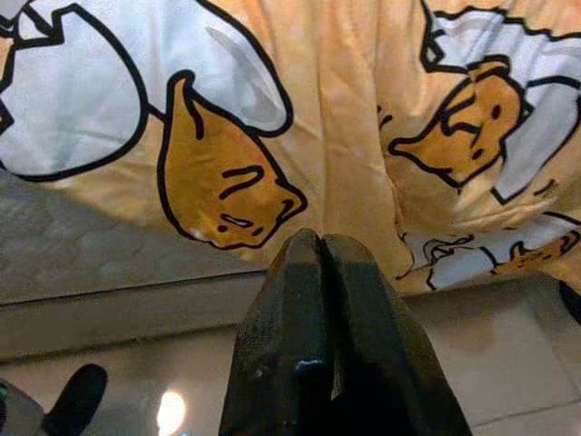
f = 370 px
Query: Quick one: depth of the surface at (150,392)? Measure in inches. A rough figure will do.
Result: Around 26 in.
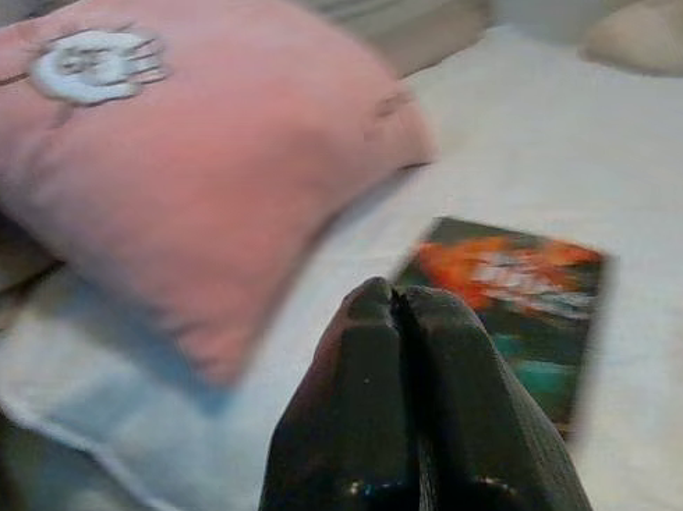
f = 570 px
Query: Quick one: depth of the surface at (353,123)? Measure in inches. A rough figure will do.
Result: Around 17 in.
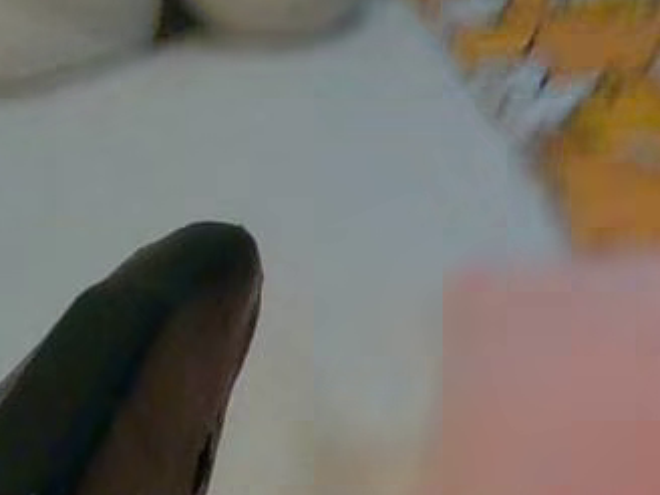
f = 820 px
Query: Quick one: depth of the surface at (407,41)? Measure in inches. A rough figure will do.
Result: Around 32 in.
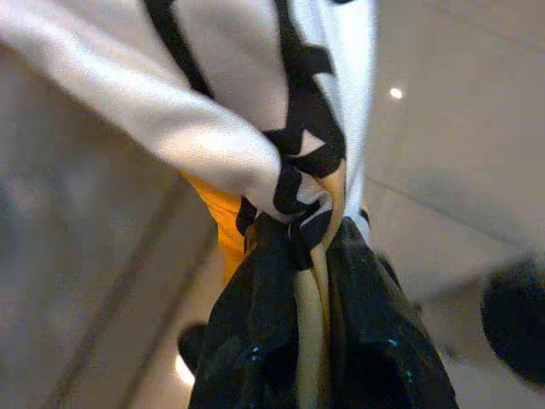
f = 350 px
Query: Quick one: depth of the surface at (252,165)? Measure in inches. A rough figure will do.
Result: Around 3 in.
